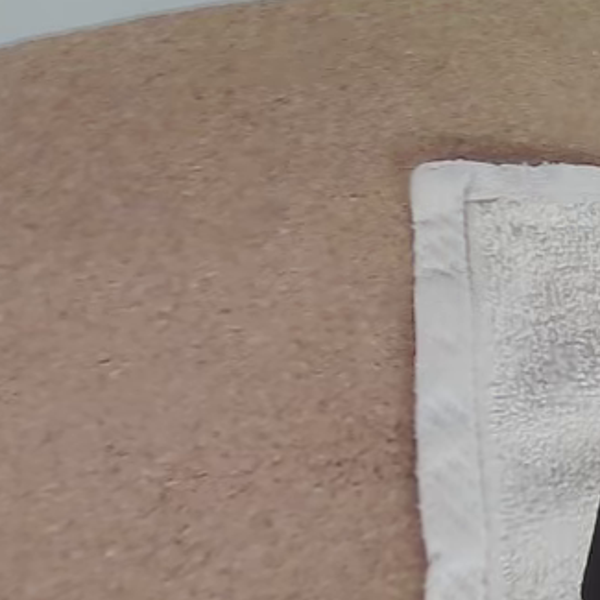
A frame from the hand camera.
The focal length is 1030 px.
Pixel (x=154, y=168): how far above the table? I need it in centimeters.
0.0 centimetres.
